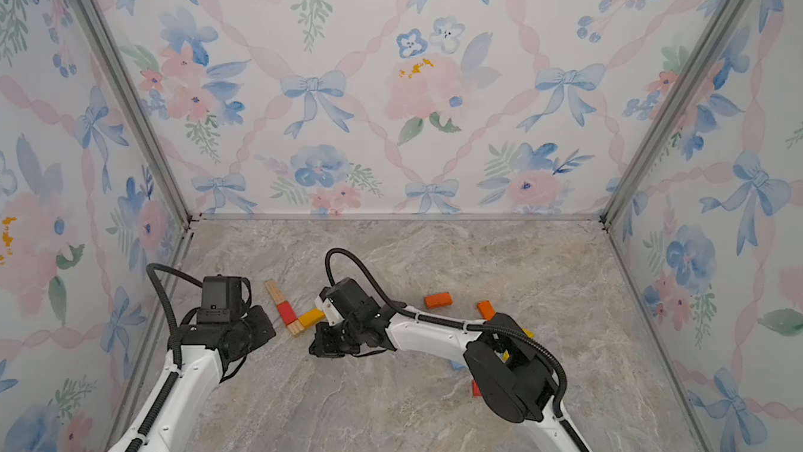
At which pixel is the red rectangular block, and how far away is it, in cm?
(286, 313), 103.5 cm
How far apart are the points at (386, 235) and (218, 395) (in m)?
0.569
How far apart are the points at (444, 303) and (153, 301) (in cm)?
72.2
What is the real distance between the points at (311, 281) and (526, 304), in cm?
52.3
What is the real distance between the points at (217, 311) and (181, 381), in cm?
15.1
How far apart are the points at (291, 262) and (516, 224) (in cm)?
62.1
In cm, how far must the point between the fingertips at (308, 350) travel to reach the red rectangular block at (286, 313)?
11.7
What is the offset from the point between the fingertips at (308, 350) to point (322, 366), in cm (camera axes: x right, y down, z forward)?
3.1, 3.1, -1.1
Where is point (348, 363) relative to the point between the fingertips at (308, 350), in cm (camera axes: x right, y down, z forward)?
8.7, 2.6, -0.6
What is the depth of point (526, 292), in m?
1.081
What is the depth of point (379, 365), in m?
0.958
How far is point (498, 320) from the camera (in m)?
0.638
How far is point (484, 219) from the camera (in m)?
1.246
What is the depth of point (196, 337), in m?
0.599
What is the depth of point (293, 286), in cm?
109.2
